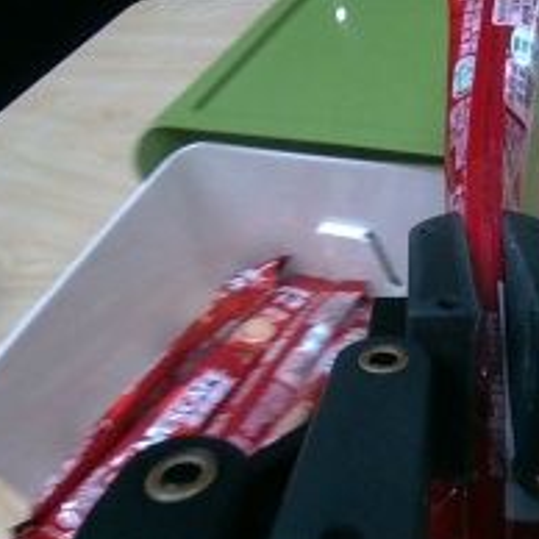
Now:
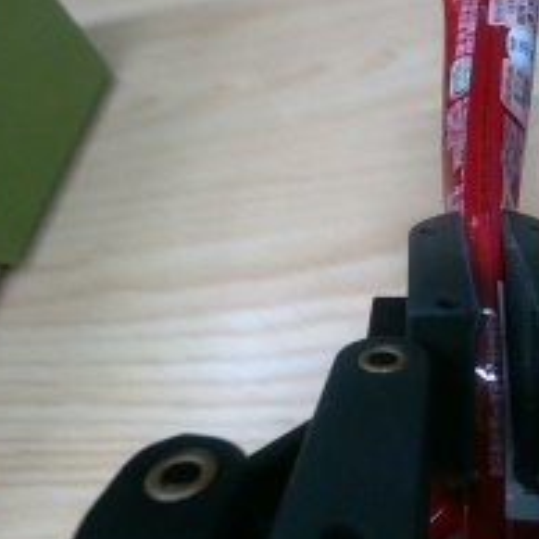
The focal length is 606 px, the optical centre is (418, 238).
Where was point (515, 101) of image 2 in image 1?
moved
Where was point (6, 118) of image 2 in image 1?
hidden
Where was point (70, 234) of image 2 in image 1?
out of view
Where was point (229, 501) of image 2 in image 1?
on the gripper
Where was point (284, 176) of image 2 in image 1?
out of view
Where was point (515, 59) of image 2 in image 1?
moved
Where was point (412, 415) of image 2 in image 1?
on the gripper
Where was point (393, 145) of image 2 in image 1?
out of view
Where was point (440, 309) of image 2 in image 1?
on the gripper
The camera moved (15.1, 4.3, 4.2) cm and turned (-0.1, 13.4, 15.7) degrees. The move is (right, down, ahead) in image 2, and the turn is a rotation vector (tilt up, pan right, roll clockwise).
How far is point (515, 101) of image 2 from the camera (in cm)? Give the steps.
Same point in image 1: it moved, so can't triangulate
Depth by eye ≈ 12.5 cm
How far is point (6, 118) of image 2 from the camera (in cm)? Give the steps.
Same point in image 1: hidden, so can't triangulate
Depth by eye ≈ 23.7 cm
